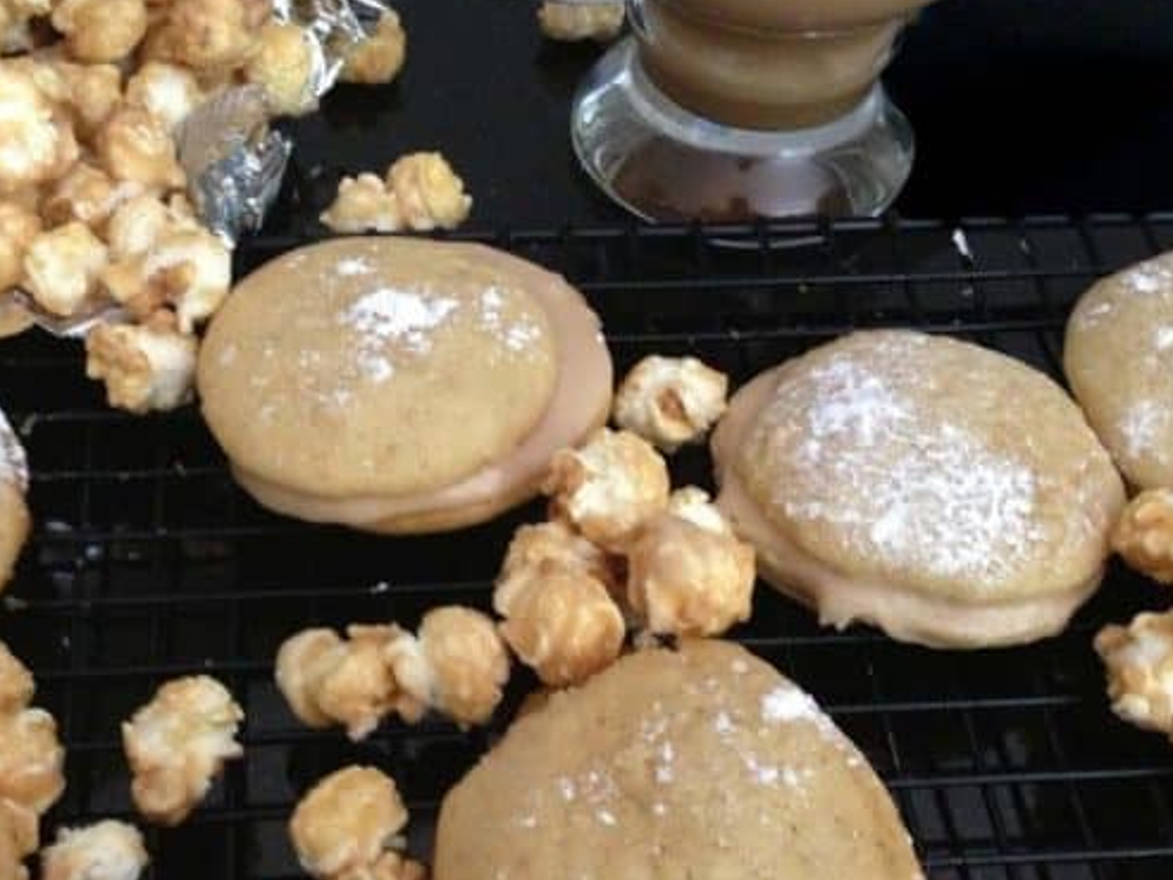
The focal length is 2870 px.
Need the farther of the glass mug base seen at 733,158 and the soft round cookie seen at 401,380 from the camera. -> the glass mug base
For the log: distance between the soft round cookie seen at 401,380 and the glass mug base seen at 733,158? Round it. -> 10 cm
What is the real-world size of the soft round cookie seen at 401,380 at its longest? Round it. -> 7 cm
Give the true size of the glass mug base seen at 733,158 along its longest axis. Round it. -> 6 cm
